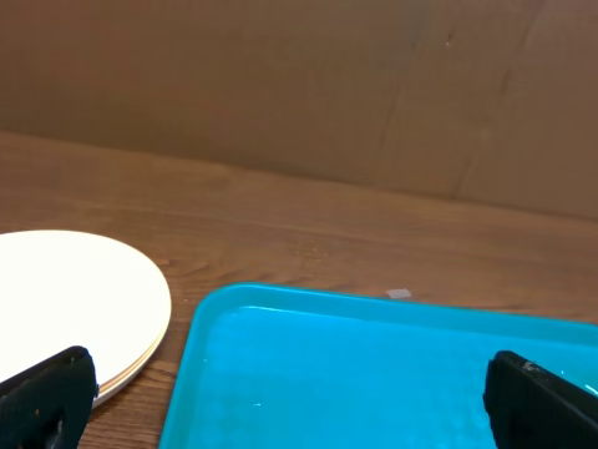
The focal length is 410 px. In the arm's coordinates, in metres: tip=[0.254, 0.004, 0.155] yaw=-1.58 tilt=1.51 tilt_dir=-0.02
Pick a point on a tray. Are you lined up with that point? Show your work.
Tray: at (320, 368)
Where the gripper would land if lowered vertically: below the image
Offset right in the image ≈ 0.054 m
Offset up in the image ≈ 0.145 m
Image right, in the arm's axes = (cos(yaw), sin(yaw)) = (cos(-1.58), sin(-1.58)) = (-0.009, -1.000)
Image up, in the arm's axes = (-sin(yaw), cos(yaw)) = (1.000, -0.009)
Move = offset right * image right + offset up * image up = 0.054 * (-0.009, -1.000) + 0.145 * (1.000, -0.009) = (0.145, -0.055) m
Target = tip + move = (0.254, 0.004) + (0.145, -0.055) = (0.399, -0.051) m
Length of the move = sqrt(0.145^2 + (-0.055)^2) = 0.155 m
Lined up (within 0.02 m)? 0.155 >= 0.02, so no
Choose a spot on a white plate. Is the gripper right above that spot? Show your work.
White plate: at (19, 294)
Where the gripper would land if lowered vertically: below the image
Offset right in the image ≈ -0.179 m
Offset up in the image ≈ 0.168 m
Image right, in the arm's axes = (cos(yaw), sin(yaw)) = (cos(-1.58), sin(-1.58)) = (-0.009, -1.000)
Image up, in the arm's axes = (-sin(yaw), cos(yaw)) = (1.000, -0.009)
Move = offset right * image right + offset up * image up = -0.179 * (-0.009, -1.000) + 0.168 * (1.000, -0.009) = (0.170, 0.177) m
Target = tip + move = (0.254, 0.004) + (0.170, 0.177) = (0.424, 0.181) m
Length of the move = sqrt(0.170^2 + 0.177^2) = 0.245 m
Lined up (within 0.02 m)? 0.245 >= 0.02, so no
